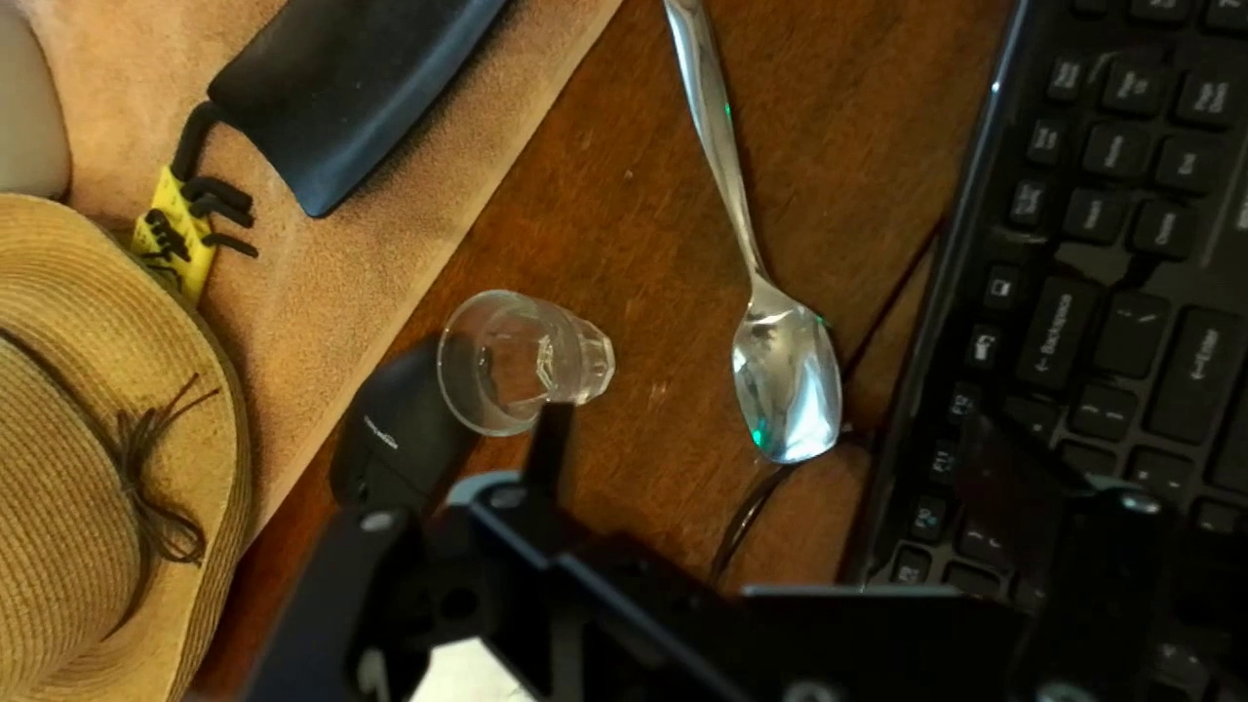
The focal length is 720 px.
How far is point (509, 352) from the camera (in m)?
0.26
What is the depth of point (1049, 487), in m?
0.13
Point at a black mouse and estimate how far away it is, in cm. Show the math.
Pixel: (405, 445)
Endpoints: (354, 399), (460, 464)
Size in the image = sqrt((460 - 354)**2 + (464 - 399)**2) = 124 px
Real size ~ 5.7 cm
Distance = focal length * real size / size in the image = 720 * 5.7 / 124 = 33.1 cm
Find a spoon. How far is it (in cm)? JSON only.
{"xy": [786, 373], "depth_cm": 25.7}
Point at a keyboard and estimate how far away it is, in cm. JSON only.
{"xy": [1080, 330], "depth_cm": 21.7}
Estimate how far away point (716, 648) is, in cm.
7.5
